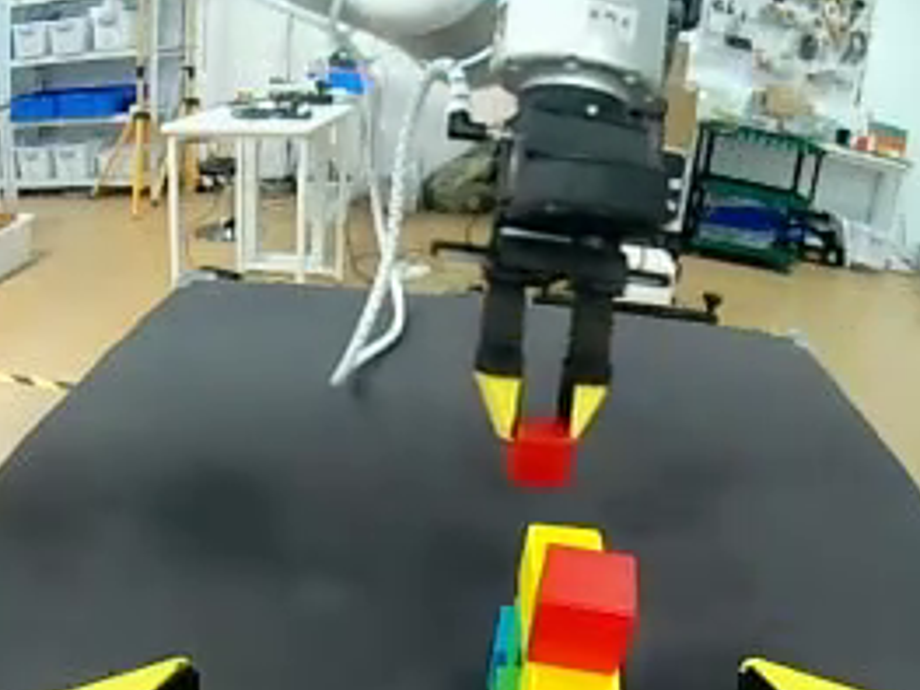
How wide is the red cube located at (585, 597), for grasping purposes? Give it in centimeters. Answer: Something like 3.1 cm.
